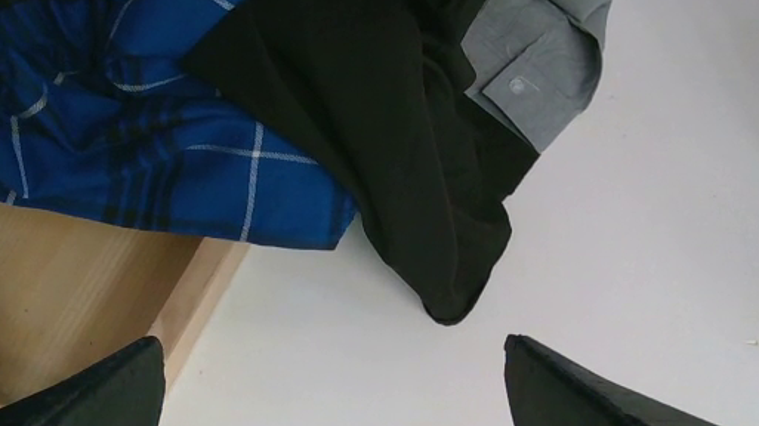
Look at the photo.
end effector lateral offset to the blue plaid shirt at (27, 83) (inches; positive means right)	-5.4
depth to the blue plaid shirt at (27, 83) (inches)	10.0
finger-to-grey shirt at (533, 46) gap (inches)	15.2
